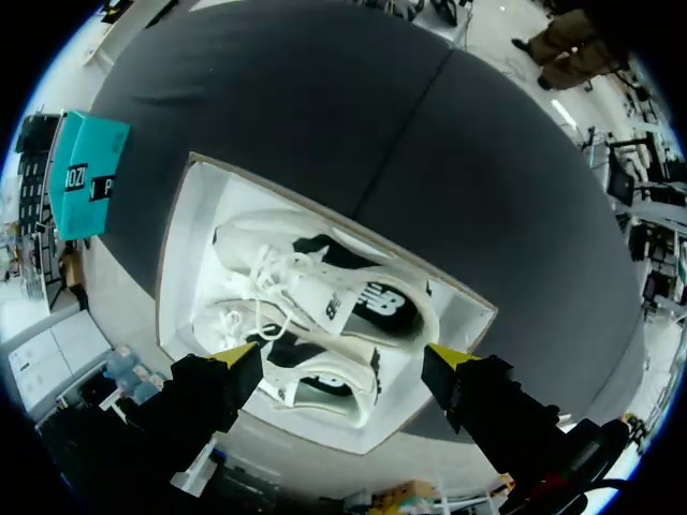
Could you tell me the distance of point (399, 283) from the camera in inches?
8.08

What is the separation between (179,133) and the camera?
0.278m

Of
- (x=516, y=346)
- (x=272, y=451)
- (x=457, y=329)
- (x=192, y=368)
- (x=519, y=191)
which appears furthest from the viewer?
(x=272, y=451)

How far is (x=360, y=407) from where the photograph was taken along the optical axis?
235 millimetres

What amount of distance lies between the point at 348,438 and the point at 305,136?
43.1 centimetres

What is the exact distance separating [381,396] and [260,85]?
545mm

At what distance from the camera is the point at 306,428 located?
251 mm

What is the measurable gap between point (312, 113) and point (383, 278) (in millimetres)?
243

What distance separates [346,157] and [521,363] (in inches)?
19.25

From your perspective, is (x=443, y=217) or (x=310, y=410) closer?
(x=310, y=410)

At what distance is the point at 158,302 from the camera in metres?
0.233

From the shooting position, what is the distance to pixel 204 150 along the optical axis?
28.2cm

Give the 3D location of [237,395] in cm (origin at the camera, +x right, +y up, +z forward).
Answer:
(-4.2, -5.2, 7.2)

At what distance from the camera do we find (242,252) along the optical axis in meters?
0.233

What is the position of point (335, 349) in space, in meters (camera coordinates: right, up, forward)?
(-0.011, -0.110, 0.278)

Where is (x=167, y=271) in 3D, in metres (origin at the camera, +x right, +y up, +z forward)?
(-0.234, -0.011, 0.235)

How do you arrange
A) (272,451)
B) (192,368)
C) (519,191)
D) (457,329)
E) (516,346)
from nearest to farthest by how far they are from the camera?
(192,368) → (457,329) → (519,191) → (516,346) → (272,451)

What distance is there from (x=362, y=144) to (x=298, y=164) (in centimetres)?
8.8

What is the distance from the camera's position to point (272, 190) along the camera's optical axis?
0.192 metres

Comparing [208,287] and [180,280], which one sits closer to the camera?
[180,280]

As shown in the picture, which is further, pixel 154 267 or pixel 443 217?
pixel 154 267

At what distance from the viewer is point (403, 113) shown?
0.833ft

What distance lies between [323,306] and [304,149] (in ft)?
0.685
